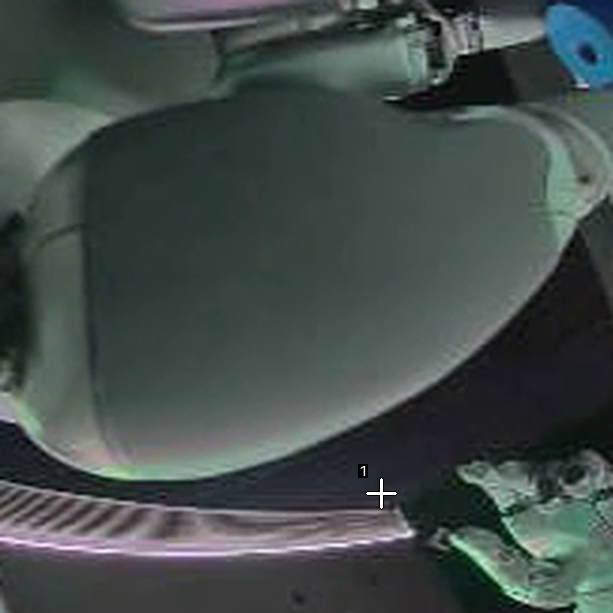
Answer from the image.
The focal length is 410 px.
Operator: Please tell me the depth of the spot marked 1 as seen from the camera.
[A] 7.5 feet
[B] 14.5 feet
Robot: A
